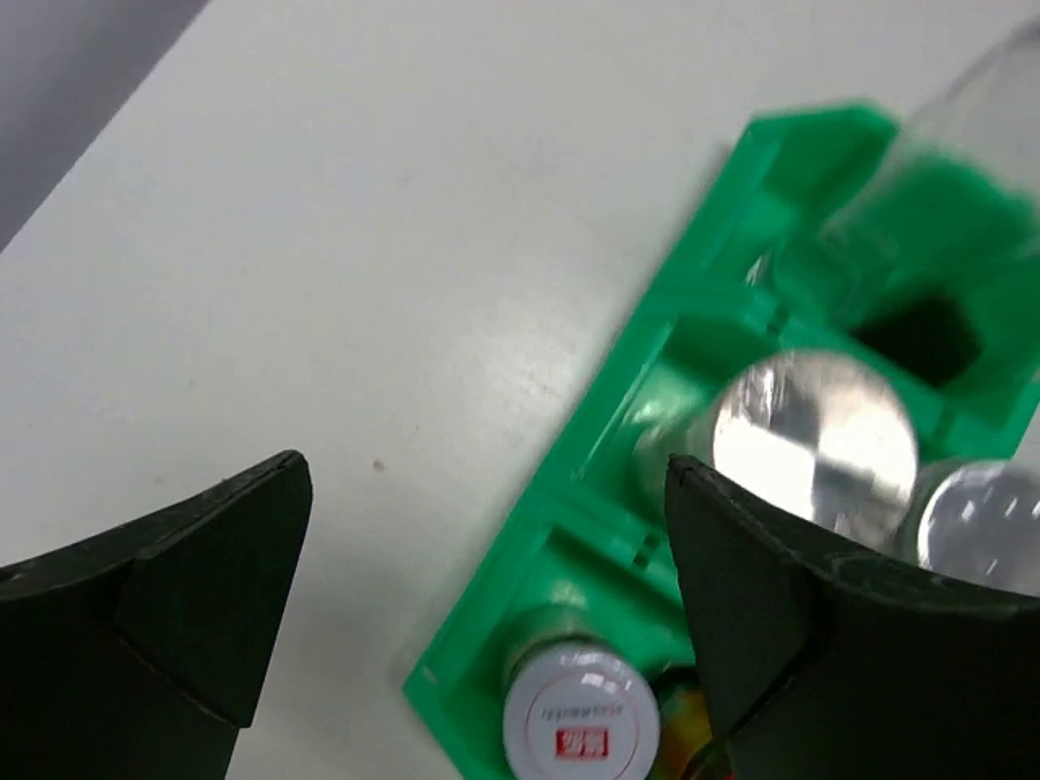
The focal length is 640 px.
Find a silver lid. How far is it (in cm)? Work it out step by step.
Position in the image: (813, 441)
Opposite edges: (727, 388), (913, 481)
Span in the image = sqrt((913 - 727)^2 + (481 - 388)^2) = 208 px
Real span ≈ 6.6 cm
Distance = focal length * real span / span in the image = 640 * 6.6 / 208 = 20.3 cm
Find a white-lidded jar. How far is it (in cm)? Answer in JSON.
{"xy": [580, 728], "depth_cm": 23.9}
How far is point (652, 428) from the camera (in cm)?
34.2
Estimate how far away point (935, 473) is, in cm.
21.6
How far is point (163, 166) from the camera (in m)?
0.370
